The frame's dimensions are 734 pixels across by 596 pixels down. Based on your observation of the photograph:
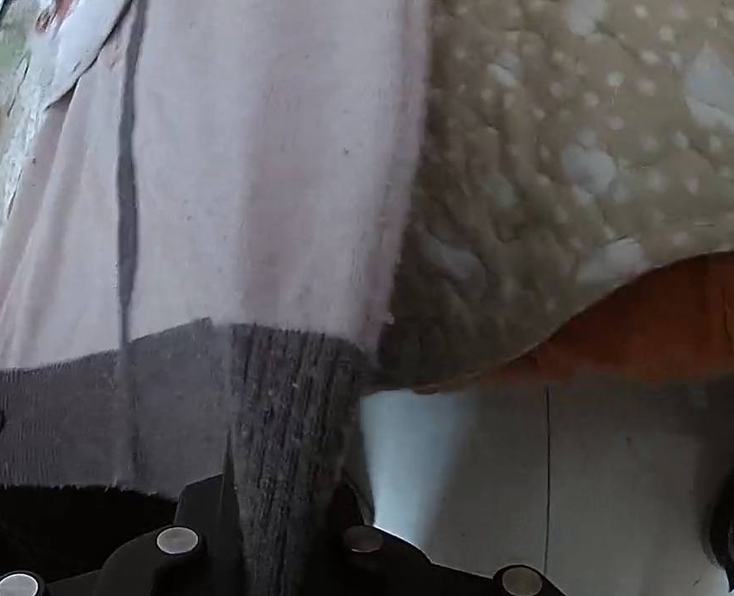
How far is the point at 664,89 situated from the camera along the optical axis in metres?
0.087

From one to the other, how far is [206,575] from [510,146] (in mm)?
113

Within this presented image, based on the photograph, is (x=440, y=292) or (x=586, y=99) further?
(x=440, y=292)

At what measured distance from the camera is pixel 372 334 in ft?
0.332

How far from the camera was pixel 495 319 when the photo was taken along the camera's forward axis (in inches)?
5.65

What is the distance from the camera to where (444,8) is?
0.130 meters

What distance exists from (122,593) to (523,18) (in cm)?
14.5

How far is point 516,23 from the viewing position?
114 millimetres

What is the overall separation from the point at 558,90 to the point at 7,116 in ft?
2.704

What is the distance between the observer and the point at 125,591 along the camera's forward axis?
0.195 ft

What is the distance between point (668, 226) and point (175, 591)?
11.6 cm

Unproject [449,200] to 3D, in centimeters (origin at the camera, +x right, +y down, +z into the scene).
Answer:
(2.3, -2.6, 14.0)

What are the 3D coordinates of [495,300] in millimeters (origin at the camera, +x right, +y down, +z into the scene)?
(36, 1, 141)

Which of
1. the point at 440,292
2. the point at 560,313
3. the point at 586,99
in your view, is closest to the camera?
the point at 586,99

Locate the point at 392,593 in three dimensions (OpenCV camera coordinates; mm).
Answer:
(6, 43, 67)

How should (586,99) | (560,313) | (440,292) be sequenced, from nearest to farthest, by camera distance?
(586,99), (560,313), (440,292)

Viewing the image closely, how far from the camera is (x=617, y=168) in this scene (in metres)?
0.102

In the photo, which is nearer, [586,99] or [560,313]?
[586,99]

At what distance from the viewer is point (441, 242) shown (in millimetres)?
146

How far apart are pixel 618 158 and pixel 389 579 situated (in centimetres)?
9.4

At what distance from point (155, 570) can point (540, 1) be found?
0.468 ft

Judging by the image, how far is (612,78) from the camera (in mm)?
96
